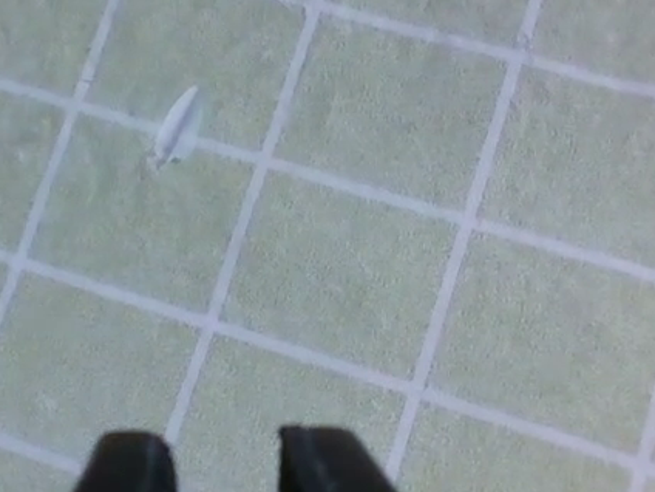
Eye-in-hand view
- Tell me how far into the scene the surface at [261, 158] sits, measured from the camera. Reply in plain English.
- The depth is 32.3 cm.
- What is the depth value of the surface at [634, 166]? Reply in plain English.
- The camera is 31.7 cm from the surface at [634, 166].
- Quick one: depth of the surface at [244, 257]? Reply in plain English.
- 31.8 cm or so.
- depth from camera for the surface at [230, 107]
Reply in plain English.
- Close to 32.5 cm.
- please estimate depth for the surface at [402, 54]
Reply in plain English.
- Maybe 32.5 cm.
